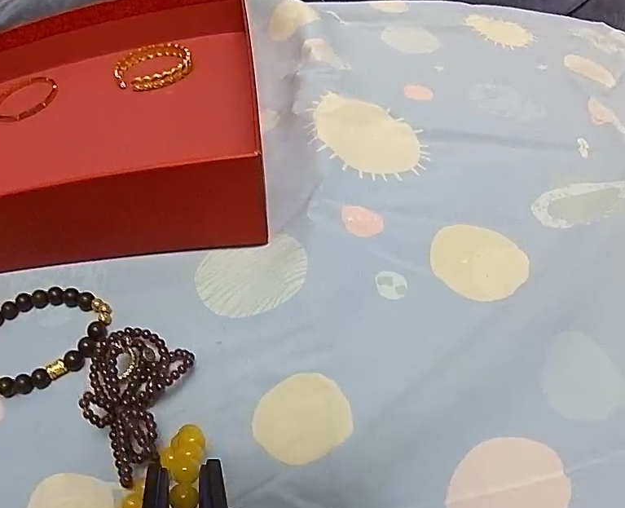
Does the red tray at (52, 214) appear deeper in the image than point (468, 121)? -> No.
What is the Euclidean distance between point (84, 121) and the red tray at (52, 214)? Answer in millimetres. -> 140mm.
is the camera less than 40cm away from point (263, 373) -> Yes.
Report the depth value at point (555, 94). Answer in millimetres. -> 326mm.
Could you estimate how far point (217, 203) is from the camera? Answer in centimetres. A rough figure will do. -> 20cm.
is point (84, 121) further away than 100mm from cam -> Yes.
